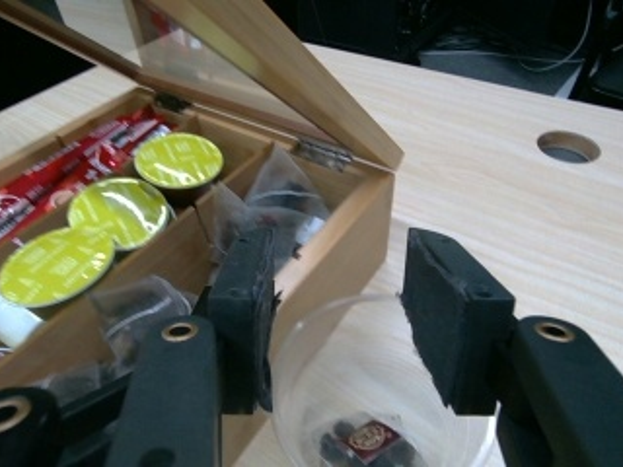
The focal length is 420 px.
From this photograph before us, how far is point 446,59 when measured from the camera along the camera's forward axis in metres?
1.938

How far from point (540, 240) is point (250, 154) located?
0.210m

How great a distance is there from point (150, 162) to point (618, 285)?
0.302 metres

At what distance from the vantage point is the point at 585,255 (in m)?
0.287

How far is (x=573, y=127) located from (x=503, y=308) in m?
0.400

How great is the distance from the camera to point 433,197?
0.336 metres

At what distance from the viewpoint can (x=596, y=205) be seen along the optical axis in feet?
1.052

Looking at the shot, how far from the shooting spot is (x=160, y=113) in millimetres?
312

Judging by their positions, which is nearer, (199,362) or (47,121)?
(199,362)

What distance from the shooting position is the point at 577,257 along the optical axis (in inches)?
11.29

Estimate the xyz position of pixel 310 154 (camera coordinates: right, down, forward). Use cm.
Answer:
(-0.1, -4.8, 25.6)

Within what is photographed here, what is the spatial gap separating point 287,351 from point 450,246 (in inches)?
3.02

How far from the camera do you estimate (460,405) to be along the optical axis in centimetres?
7.8

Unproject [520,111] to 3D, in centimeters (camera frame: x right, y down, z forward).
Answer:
(20.6, -12.0, 41.9)

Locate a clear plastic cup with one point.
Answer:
(366, 388)

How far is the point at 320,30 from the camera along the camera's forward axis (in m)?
1.746

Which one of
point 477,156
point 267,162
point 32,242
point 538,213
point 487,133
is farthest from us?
point 487,133

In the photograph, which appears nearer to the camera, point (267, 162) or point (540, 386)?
point (540, 386)
